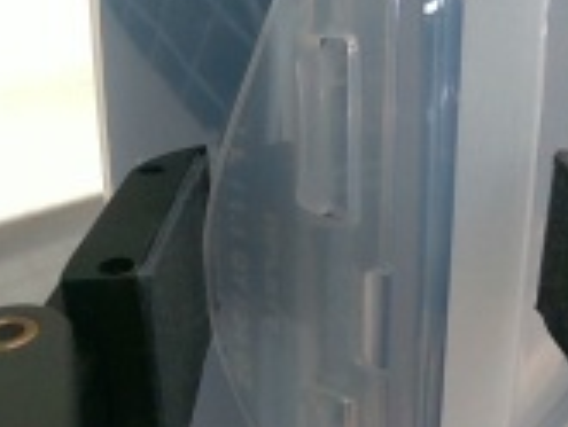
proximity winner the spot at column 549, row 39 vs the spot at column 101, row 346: The spot at column 101, row 346
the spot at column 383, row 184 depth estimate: 0.099 metres
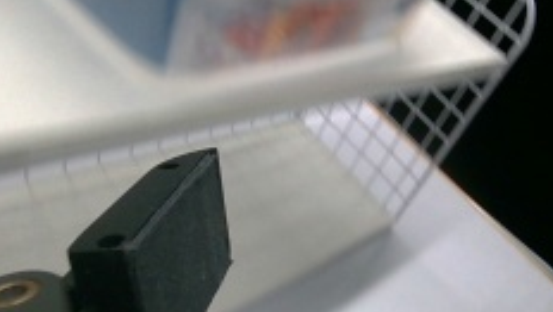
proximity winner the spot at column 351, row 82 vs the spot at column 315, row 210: The spot at column 351, row 82
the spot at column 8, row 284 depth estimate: 0.077 metres
